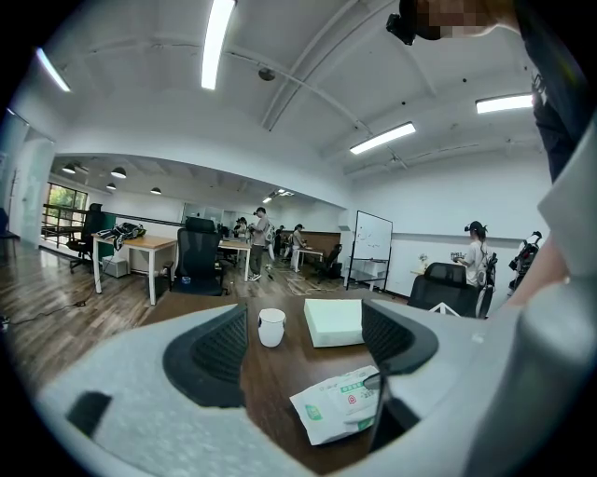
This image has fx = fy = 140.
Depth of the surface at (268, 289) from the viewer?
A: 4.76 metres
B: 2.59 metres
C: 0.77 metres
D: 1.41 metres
B
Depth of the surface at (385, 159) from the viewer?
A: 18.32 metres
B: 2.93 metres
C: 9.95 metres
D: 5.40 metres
B
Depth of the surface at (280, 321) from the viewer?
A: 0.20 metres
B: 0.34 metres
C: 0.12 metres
B
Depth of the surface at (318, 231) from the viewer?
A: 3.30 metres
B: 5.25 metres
B
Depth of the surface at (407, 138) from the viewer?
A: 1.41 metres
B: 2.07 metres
B
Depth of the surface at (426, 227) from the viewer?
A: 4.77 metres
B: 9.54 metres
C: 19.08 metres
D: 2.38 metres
D
